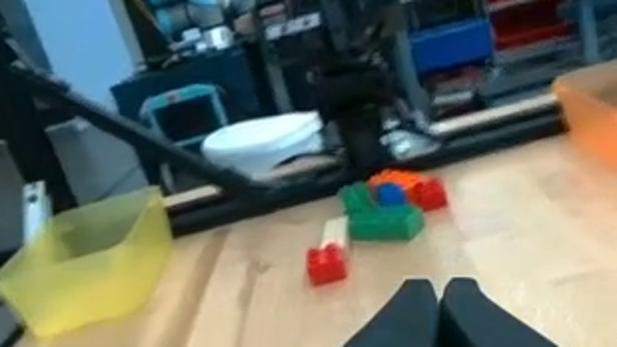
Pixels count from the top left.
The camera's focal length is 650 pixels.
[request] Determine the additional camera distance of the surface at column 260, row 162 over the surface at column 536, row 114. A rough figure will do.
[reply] Roughly 1543 millimeters farther from the camera.
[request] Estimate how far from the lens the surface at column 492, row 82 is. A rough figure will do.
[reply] Roughly 2657 millimeters.
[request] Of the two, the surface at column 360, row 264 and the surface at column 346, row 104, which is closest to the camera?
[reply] The surface at column 360, row 264 is in front.
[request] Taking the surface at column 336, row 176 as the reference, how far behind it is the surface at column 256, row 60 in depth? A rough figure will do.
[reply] Approximately 1986 millimeters.
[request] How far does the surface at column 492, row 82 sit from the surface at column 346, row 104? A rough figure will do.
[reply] ~2090 millimeters
